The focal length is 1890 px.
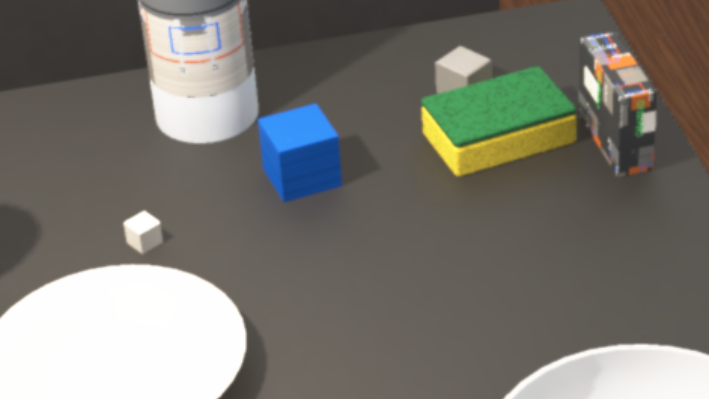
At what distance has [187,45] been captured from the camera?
4.381ft

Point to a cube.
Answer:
(143, 232)

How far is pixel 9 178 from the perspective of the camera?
136.6cm

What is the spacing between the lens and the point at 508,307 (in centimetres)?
122.3

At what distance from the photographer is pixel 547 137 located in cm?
134.5

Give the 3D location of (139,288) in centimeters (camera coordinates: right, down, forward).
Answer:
(-13.9, 5.8, 123.8)

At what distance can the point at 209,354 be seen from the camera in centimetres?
119.0

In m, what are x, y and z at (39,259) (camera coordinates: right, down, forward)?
(-0.212, 0.041, 1.291)

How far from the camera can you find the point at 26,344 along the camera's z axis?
1.206 m

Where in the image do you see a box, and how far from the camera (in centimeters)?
(617, 104), 129.1 centimeters

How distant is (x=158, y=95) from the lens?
4.526 feet

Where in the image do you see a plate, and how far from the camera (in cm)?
[112,356], 120.4 cm

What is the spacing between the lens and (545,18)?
4.900 feet
